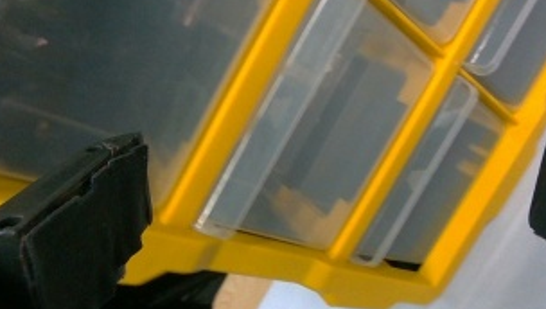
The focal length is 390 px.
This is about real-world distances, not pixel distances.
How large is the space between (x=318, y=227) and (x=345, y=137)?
49 mm

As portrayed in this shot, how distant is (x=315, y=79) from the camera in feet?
0.490

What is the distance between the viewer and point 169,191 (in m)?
0.154

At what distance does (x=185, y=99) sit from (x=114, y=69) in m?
0.025

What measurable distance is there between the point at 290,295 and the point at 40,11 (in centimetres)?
34.0

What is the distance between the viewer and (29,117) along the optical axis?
4.96 inches

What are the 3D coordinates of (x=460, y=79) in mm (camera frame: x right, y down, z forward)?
(98, -39, 194)

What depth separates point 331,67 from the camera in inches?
6.34

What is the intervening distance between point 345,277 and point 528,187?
0.472ft

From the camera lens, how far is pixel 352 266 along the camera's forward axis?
21.0cm

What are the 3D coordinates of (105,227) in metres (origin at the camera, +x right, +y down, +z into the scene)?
(-0.031, 0.013, 0.075)

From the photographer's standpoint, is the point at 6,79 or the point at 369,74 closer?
the point at 6,79

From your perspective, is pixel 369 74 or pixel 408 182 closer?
pixel 369 74

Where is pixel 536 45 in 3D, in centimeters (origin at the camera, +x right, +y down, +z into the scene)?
(16.0, -6.6, 22.1)

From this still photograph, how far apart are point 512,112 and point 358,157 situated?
123 mm

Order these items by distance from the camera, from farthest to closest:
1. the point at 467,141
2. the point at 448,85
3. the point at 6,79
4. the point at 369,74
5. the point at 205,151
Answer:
the point at 467,141 > the point at 448,85 > the point at 369,74 > the point at 205,151 > the point at 6,79

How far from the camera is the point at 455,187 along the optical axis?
0.240 meters

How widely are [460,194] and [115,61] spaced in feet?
0.714

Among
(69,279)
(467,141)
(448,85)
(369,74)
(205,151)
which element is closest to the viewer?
(69,279)

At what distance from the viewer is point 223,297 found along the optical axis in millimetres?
503

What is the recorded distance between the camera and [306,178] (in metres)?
0.179

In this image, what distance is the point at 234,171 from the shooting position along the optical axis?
15.5 cm

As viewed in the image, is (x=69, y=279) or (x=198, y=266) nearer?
(x=69, y=279)
